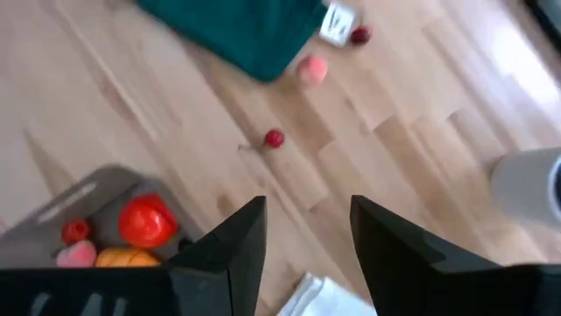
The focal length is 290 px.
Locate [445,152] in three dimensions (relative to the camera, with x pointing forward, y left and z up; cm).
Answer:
(36.1, -20.3, 0.7)

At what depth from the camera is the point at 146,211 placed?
0.272 m

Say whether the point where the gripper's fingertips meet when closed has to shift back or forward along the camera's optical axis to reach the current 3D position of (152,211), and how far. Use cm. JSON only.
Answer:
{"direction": "forward", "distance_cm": 16.3}

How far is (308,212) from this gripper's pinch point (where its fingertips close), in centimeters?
23.5

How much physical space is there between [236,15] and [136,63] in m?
0.130

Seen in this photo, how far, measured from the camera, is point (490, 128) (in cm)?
36.9

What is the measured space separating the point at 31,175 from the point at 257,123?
0.841 ft

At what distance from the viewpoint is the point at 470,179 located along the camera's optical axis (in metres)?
0.363

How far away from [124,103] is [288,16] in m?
0.217

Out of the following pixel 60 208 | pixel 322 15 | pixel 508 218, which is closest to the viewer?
pixel 60 208

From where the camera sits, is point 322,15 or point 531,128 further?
point 531,128

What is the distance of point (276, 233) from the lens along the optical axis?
0.334 meters

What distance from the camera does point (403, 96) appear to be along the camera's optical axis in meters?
0.359

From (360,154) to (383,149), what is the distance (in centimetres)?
3.0

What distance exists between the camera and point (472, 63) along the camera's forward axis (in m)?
0.372

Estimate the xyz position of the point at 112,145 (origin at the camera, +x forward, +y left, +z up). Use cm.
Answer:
(32.1, 19.7, 1.4)

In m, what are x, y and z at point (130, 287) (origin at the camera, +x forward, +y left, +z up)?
(0.036, 0.020, -0.016)

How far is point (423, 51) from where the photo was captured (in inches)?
14.39

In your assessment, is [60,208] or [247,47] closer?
[60,208]

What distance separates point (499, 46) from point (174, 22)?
417 mm

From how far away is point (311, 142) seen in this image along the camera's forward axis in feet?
1.130

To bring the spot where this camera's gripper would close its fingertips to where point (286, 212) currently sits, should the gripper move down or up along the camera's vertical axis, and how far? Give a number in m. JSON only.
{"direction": "down", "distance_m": 0.046}

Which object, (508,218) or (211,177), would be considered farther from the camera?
(508,218)

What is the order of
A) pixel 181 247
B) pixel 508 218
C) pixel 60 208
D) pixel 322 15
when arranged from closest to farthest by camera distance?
pixel 60 208 < pixel 181 247 < pixel 322 15 < pixel 508 218

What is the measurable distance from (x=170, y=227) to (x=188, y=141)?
0.330ft

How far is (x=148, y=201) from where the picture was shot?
0.905 ft

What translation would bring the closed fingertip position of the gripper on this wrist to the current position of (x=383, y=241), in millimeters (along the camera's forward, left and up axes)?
(-32, -16, -4)
